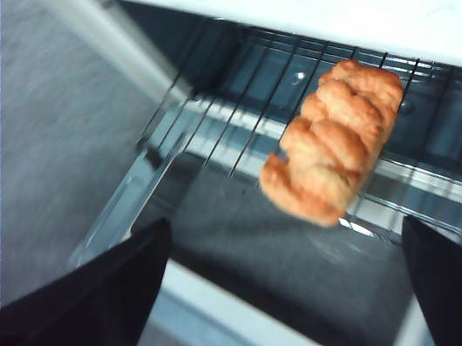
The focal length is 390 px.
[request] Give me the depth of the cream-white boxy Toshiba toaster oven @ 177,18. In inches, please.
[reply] The cream-white boxy Toshiba toaster oven @ 177,18 lies at roughly 12.9 in from the camera.
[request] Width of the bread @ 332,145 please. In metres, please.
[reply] A grasp on the bread @ 332,145 requires a jaw opening of about 0.051 m.
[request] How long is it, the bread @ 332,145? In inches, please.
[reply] Judging from the image, the bread @ 332,145 is about 3.8 in long.
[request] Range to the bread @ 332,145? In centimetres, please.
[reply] From where the picture was taken, the bread @ 332,145 is about 21.2 cm away.
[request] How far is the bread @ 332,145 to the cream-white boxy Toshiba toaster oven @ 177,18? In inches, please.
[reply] Measured in 3D, the distance from the bread @ 332,145 to the cream-white boxy Toshiba toaster oven @ 177,18 is 7.6 in.
